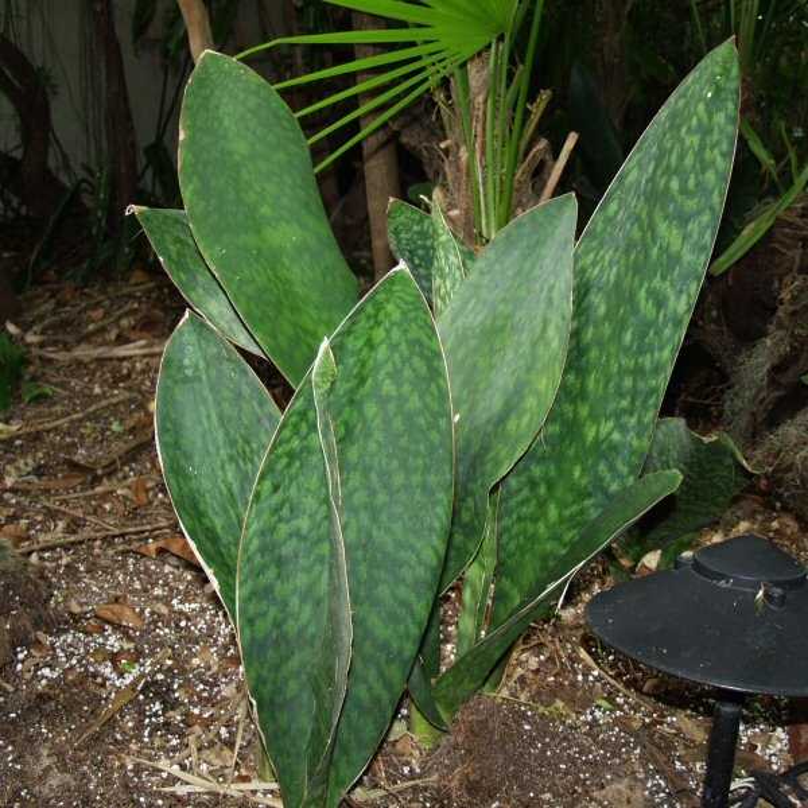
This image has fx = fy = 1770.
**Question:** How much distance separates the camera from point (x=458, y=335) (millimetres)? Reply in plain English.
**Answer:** The camera sees point (x=458, y=335) at a depth of 1558 mm.

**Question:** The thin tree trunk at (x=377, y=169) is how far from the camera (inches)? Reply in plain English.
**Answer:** The range from the camera to the thin tree trunk at (x=377, y=169) is 89.9 in.

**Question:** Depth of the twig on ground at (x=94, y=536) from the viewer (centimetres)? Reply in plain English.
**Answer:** The twig on ground at (x=94, y=536) has a depth from the camera of 216.9 cm.

